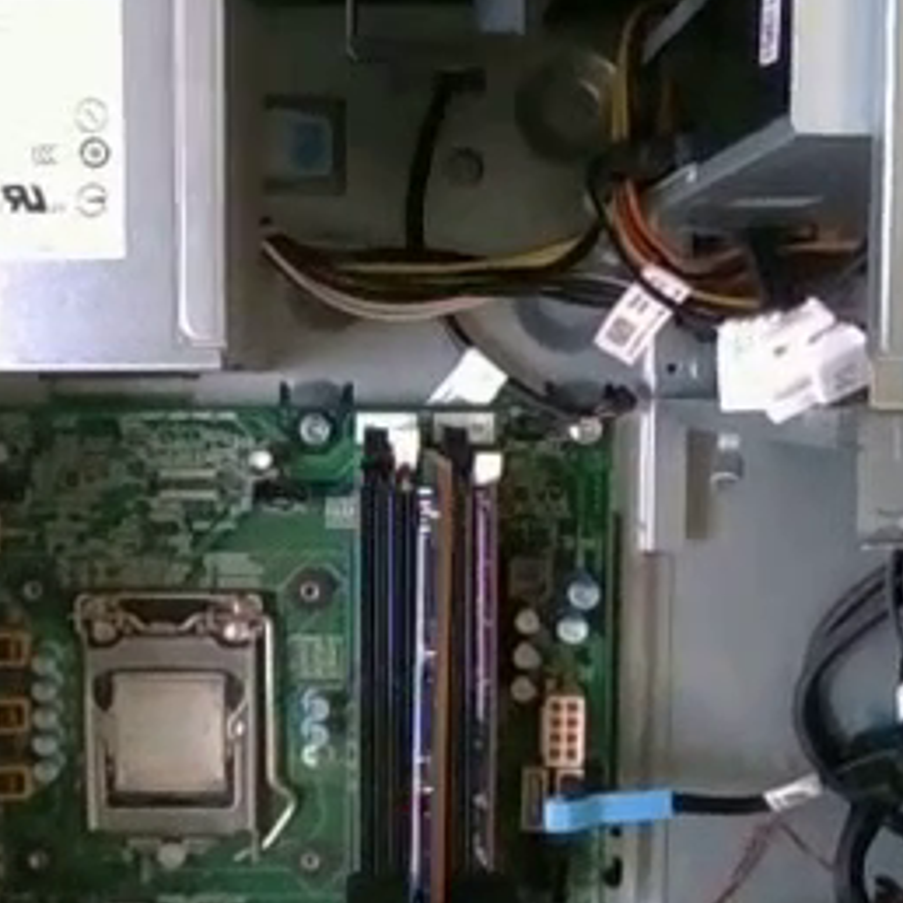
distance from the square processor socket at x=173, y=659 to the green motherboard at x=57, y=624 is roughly 33 millimetres
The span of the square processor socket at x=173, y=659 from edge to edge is 49 millimetres.
